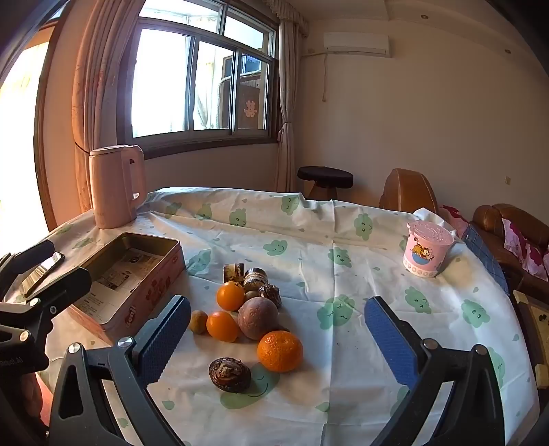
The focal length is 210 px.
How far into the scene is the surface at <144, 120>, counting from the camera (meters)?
about 1.04 m
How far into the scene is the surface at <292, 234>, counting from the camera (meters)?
about 0.45 m
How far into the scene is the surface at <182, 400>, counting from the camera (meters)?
about 0.14 m
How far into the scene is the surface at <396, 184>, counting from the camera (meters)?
about 1.26 m
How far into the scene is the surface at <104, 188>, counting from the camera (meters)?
about 0.40 m
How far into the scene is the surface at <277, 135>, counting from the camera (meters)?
about 2.25 m
